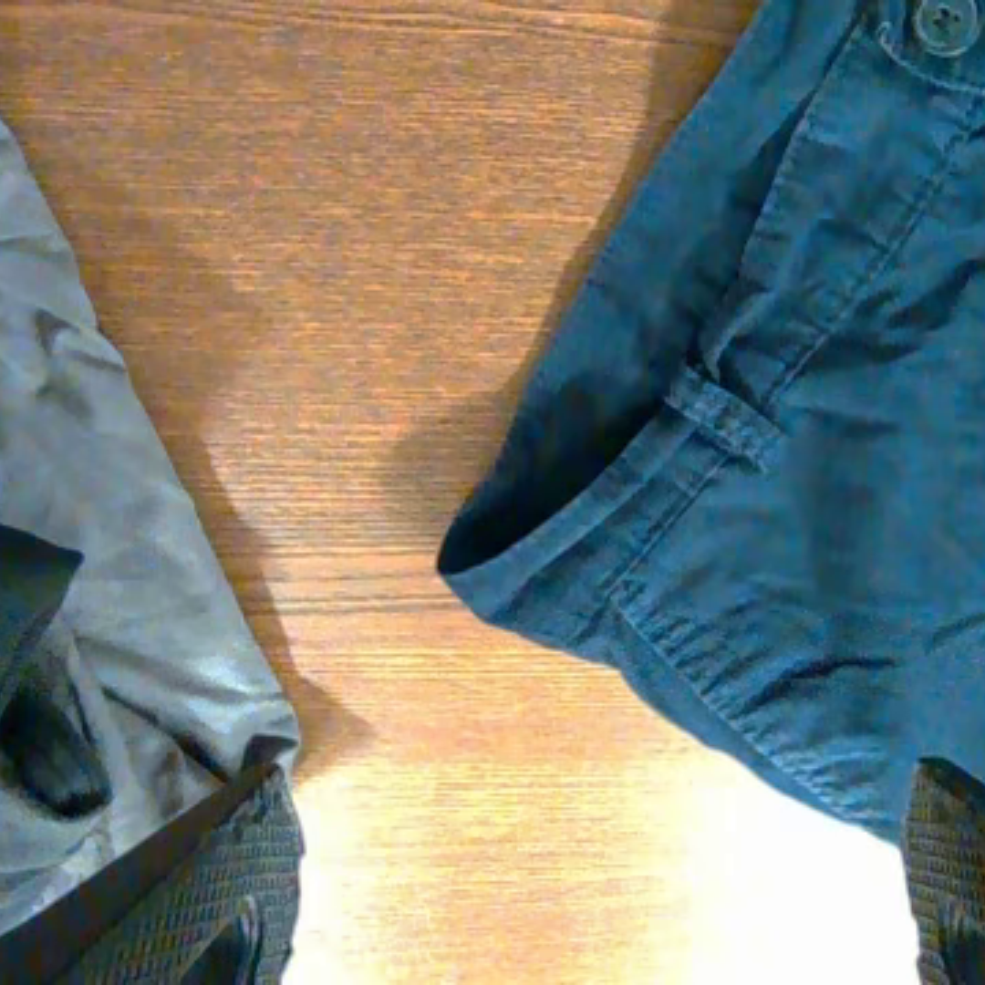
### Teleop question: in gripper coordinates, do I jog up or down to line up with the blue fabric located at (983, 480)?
In the end effector's frame, pointing straight at the blue fabric located at (983, 480) requires the gripper to move down.

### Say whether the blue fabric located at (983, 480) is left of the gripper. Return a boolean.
false

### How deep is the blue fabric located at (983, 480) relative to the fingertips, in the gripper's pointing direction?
The blue fabric located at (983, 480) is 165 millimeters ahead.

